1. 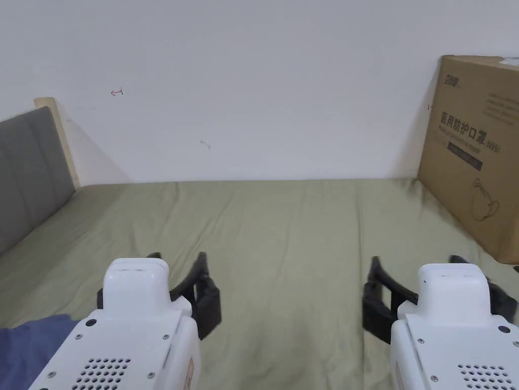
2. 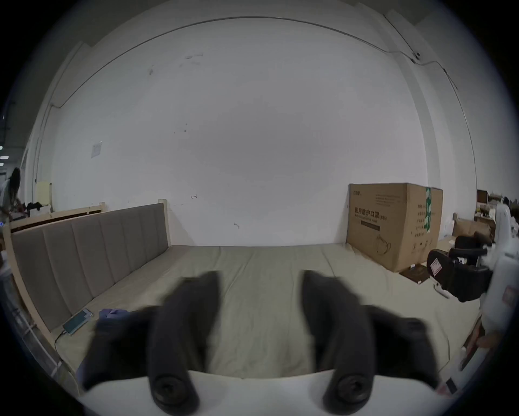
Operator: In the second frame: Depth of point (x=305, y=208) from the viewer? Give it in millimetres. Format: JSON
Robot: {"estimate_mm": 1147}
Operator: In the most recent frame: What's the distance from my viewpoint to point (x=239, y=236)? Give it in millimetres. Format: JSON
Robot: {"estimate_mm": 1159}
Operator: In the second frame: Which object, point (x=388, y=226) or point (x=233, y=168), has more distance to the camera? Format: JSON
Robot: {"estimate": "point (x=233, y=168)"}
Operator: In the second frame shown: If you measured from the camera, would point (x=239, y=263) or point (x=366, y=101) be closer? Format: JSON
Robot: {"estimate": "point (x=239, y=263)"}
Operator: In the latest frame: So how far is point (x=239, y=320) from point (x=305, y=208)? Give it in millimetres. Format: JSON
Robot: {"estimate_mm": 916}
